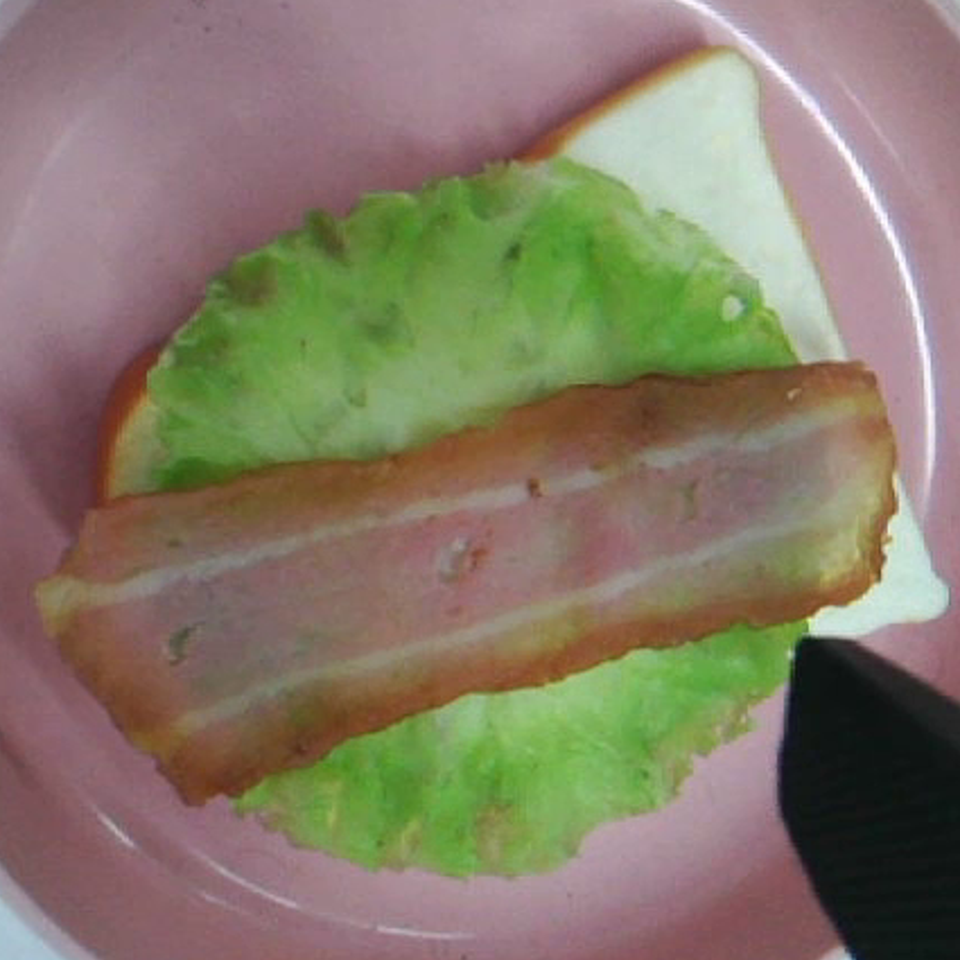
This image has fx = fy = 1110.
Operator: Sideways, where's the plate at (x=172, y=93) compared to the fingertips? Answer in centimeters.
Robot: left 3.3
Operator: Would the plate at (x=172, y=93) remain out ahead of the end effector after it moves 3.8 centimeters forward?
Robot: yep
